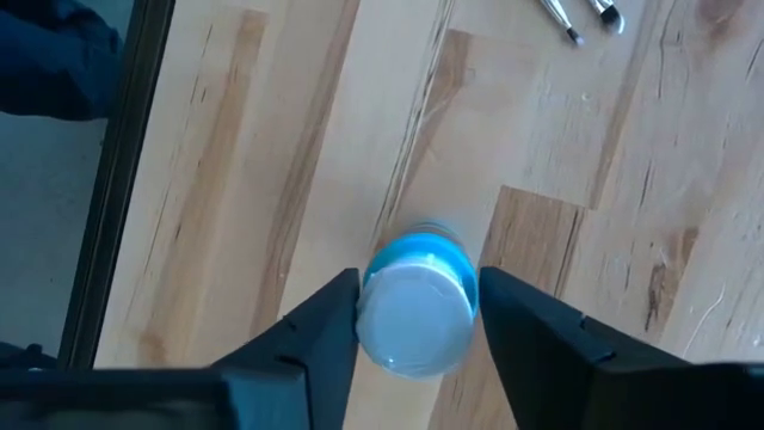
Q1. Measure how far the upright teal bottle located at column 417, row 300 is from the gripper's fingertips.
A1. About 23 mm

